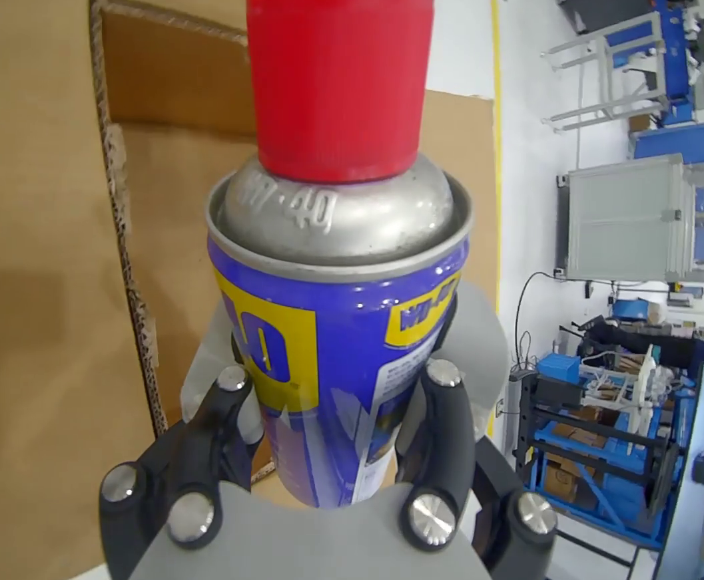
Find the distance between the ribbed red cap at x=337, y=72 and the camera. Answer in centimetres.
About 5.3 cm.
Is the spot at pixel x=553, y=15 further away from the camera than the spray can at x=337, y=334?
Yes.
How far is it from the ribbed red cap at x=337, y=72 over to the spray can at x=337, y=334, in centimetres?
About 4.9 cm.
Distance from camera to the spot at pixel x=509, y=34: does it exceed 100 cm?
Yes.
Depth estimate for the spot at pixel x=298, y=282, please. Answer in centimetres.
About 6.3 cm.
